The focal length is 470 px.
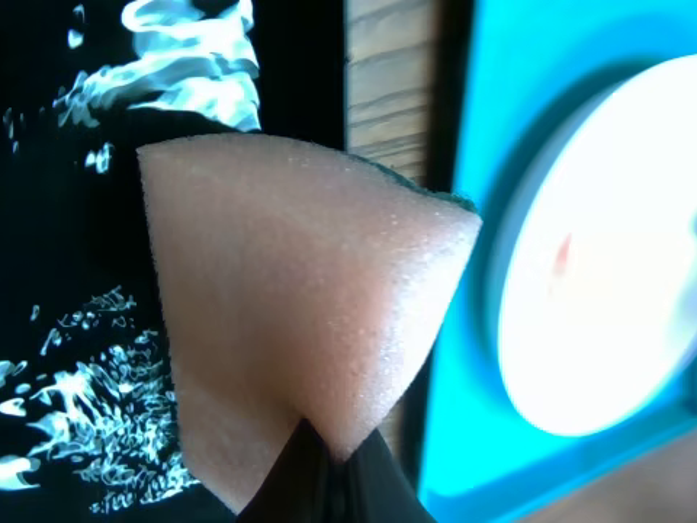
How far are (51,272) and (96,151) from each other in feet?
0.115

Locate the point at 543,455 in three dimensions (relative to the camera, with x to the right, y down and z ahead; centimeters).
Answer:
(11.7, 11.7, 28.5)

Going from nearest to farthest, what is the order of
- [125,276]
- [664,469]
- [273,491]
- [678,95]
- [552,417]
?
[273,491], [125,276], [678,95], [552,417], [664,469]

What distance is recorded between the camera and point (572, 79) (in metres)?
0.194

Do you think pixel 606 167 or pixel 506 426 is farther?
pixel 506 426

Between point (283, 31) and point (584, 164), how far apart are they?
5.69 inches

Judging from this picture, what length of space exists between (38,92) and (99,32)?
2.0 cm

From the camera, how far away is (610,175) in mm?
220

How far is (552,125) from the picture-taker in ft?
0.647

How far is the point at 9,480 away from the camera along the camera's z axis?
138 mm

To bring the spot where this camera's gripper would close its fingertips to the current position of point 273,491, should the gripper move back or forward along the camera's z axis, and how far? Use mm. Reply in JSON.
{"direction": "back", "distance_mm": 34}

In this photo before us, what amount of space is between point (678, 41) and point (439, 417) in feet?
0.669

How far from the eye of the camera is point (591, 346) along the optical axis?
261 mm

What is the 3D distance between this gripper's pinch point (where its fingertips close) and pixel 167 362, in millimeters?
76

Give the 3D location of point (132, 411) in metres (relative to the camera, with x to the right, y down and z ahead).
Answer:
(-0.069, 0.048, 0.149)

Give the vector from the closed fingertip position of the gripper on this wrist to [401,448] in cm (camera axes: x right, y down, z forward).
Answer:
(2.9, 5.4, 12.8)

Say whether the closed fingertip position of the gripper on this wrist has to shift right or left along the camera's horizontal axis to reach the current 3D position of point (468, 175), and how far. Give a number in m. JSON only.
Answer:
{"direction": "right", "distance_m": 0.050}

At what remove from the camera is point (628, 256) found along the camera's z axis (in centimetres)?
24.9

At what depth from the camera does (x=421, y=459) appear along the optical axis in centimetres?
21.8

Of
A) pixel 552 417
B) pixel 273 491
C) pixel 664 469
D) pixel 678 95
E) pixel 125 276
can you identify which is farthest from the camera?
pixel 664 469

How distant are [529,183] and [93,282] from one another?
6.50 inches

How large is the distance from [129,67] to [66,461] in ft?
0.393

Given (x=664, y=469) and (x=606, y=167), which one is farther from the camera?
(x=664, y=469)

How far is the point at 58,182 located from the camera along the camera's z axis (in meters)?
0.118

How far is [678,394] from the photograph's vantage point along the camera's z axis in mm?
341

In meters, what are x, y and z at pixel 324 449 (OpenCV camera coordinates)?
(-0.004, 0.030, 0.074)

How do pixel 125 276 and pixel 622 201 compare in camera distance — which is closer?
pixel 125 276
